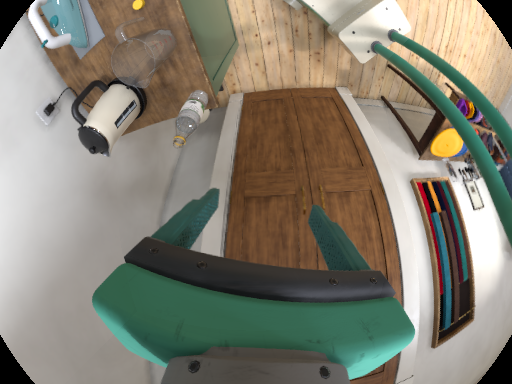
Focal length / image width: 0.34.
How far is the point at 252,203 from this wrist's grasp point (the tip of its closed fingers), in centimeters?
62.8

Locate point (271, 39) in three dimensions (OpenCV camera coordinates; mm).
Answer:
(109, -1076, 915)

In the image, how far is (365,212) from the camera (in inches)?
27.88

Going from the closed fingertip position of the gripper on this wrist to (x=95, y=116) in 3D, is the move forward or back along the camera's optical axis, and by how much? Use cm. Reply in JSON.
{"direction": "forward", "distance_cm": 9.5}

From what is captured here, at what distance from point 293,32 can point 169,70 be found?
1024 millimetres

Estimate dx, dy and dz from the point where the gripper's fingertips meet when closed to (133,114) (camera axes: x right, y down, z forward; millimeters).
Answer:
(-399, -262, 221)

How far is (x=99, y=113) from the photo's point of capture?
12.21 inches

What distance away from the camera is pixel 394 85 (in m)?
1.044

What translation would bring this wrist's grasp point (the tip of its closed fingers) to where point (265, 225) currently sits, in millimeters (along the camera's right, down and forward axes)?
(31, 131, 563)

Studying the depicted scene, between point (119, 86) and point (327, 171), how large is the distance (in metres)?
0.939

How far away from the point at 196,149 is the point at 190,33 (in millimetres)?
992

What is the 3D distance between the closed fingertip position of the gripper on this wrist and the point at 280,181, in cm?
65.9

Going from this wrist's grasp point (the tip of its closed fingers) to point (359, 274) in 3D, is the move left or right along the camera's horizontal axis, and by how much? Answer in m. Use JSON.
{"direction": "right", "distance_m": 0.042}

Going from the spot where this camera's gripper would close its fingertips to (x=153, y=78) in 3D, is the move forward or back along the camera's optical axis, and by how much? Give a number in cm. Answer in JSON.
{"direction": "forward", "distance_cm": 19.0}

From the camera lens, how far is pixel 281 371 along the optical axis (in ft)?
0.080

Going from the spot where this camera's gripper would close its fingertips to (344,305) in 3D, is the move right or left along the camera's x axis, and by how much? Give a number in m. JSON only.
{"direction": "right", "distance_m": 0.024}

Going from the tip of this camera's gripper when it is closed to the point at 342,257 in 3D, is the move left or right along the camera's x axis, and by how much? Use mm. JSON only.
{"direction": "right", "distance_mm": 51}

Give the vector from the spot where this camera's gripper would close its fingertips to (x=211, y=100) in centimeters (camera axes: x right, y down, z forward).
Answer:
(-15.1, -30.5, 28.6)

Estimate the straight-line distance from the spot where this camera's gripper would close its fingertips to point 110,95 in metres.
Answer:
0.544

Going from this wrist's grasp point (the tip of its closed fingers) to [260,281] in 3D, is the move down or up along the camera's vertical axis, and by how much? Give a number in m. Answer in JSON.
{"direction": "down", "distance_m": 0.019}
